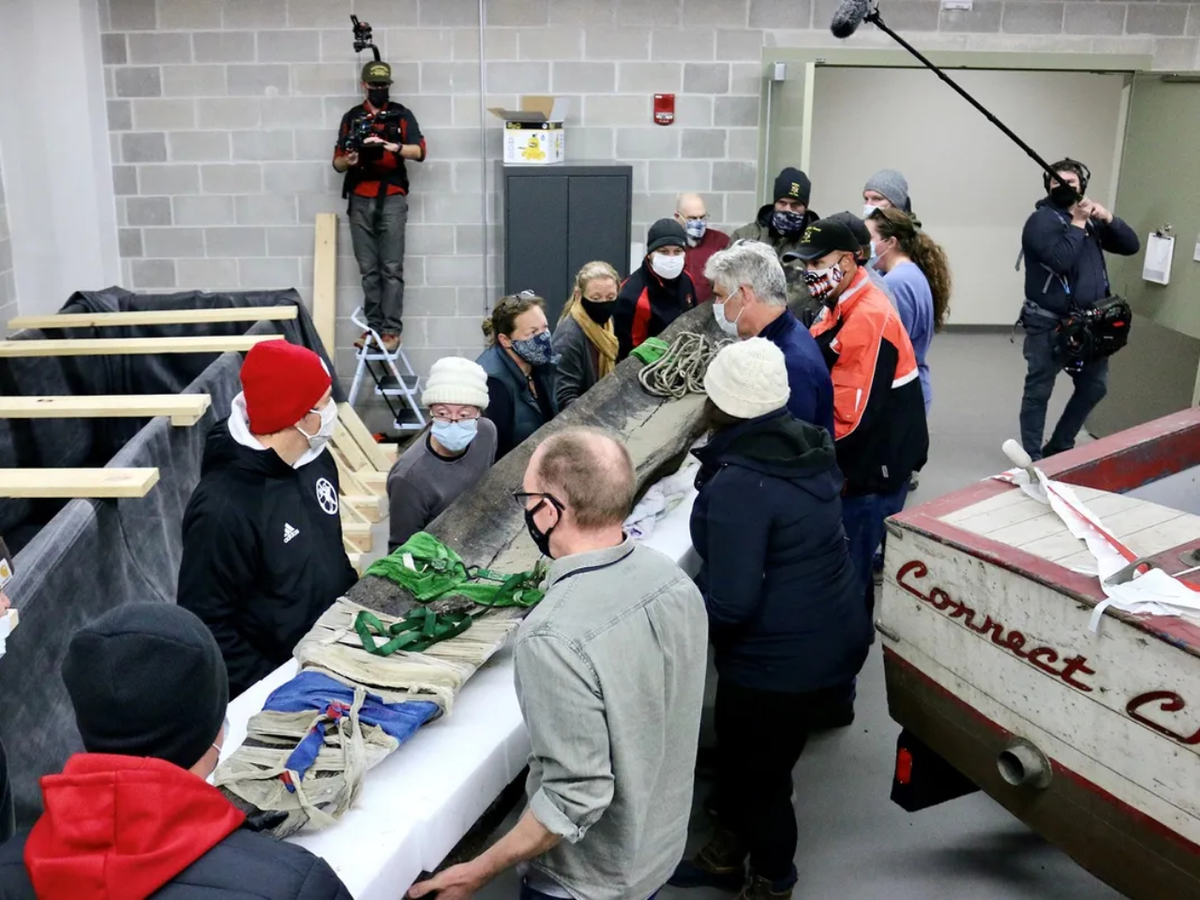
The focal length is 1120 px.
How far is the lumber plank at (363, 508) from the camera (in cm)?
566.4
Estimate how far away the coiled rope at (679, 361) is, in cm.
432.0
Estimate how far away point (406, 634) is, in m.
2.516
